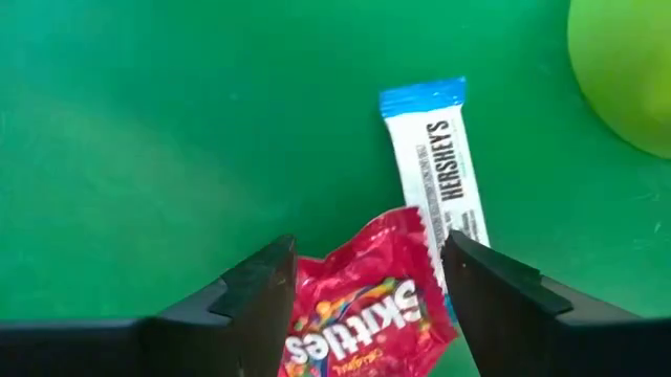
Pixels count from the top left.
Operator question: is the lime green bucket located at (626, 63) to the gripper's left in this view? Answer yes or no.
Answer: No.
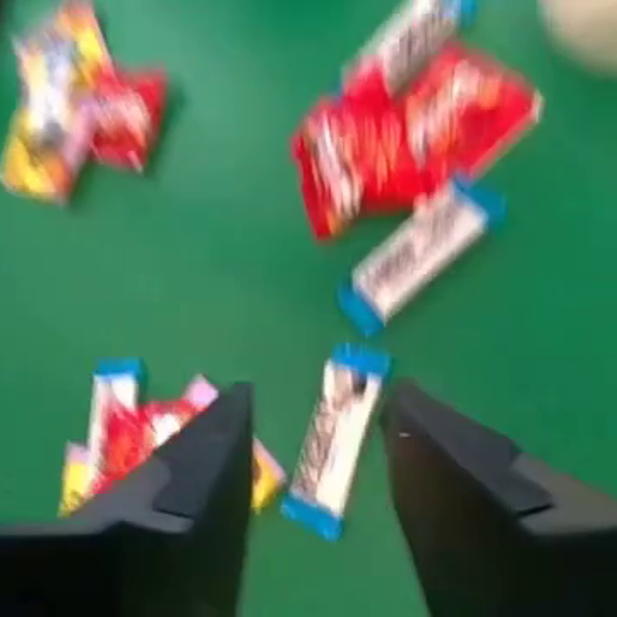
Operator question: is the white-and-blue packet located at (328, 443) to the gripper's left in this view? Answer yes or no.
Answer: No.
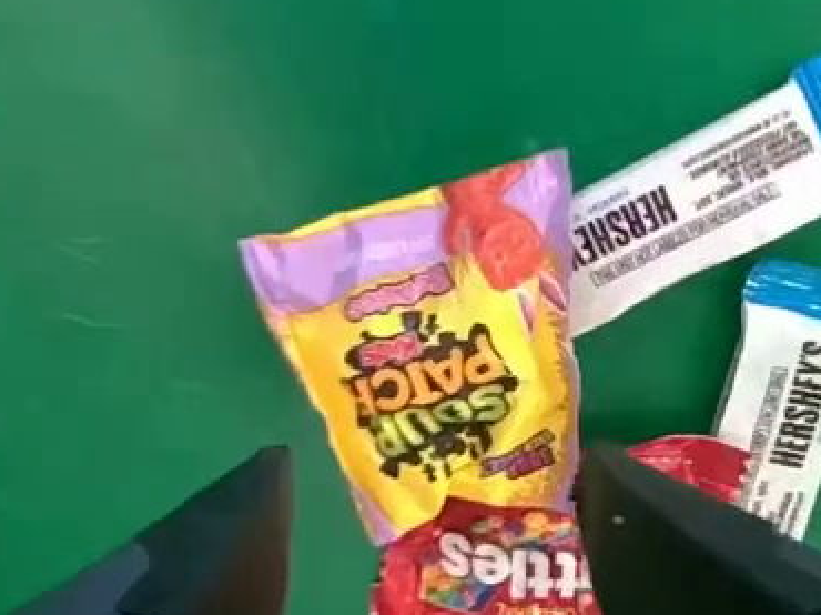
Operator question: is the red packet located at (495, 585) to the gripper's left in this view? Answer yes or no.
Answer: No.
